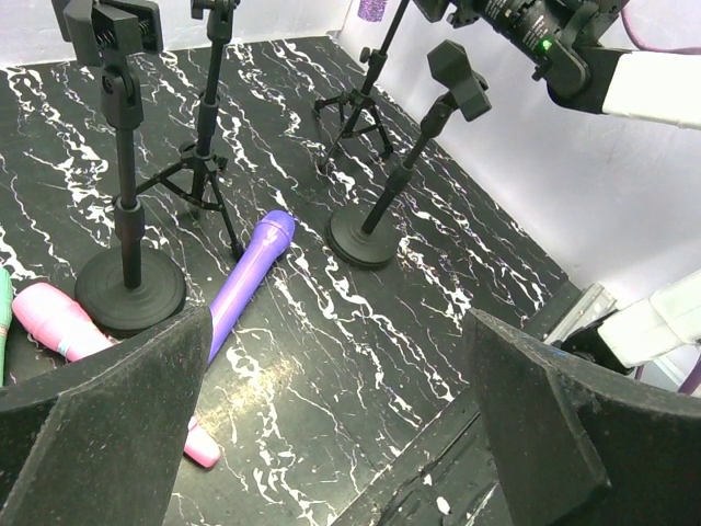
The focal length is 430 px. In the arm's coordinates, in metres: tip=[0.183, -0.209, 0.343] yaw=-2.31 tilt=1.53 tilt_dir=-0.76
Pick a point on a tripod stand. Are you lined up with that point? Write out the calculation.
Tripod stand: pixel (198, 158)
Where the gripper would land if lowered vertically: (211, 486)
Offset right in the picture ≈ -0.083 m
Offset up in the picture ≈ 0.309 m
Picture right, in the arm's axes = (cos(yaw), sin(yaw)) = (cos(-2.31), sin(-2.31)) = (-0.674, -0.739)
Picture up, in the arm's axes = (-sin(yaw), cos(yaw)) = (0.739, -0.674)
Move = offset right × picture right + offset up × picture up = -0.083 × (-0.674, -0.739) + 0.309 × (0.739, -0.674) = (0.284, -0.147) m
Target = tip + move = (0.183, -0.209) + (0.284, -0.147) = (0.467, -0.356) m
Length of the move = √(0.284² + (-0.147)²) = 0.320 m
Lined up (within 0.02 m)? 0.320 ≥ 0.02, so no
